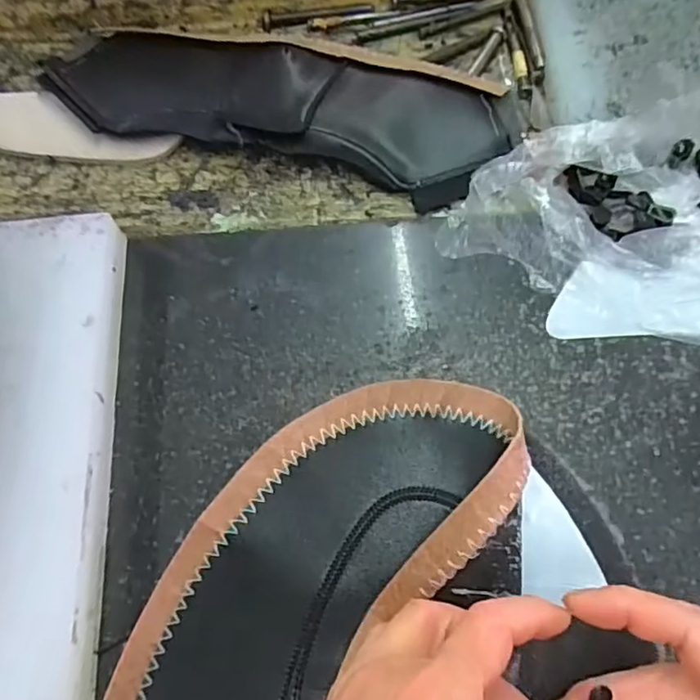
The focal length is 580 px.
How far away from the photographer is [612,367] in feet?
0.97

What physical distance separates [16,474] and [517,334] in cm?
24.8

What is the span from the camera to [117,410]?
0.970ft

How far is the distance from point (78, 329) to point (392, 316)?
158mm

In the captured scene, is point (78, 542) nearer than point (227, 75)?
Yes

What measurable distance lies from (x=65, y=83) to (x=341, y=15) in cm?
20.7

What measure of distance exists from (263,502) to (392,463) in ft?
0.20

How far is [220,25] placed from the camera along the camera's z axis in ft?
1.48

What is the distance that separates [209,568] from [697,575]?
213 mm

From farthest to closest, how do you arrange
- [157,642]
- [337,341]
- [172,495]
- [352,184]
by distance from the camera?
[352,184] → [337,341] → [172,495] → [157,642]

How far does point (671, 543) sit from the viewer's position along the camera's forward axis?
0.854 feet

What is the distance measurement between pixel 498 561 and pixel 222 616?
0.12 meters

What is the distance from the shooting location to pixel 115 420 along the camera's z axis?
29.3 centimetres

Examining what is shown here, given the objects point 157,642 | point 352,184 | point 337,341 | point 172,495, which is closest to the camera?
point 157,642

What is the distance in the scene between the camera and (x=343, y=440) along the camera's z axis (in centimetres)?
27.3

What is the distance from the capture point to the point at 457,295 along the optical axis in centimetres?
31.7

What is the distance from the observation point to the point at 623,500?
0.876 feet

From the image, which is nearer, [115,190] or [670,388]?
[670,388]

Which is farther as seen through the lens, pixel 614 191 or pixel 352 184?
pixel 352 184

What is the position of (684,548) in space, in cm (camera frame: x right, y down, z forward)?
(15.0, 8.9, 25.9)

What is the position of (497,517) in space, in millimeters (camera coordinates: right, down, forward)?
(57, 65, 226)

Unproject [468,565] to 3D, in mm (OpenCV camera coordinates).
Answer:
(47, 84, 227)

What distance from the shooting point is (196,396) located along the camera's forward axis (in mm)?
296
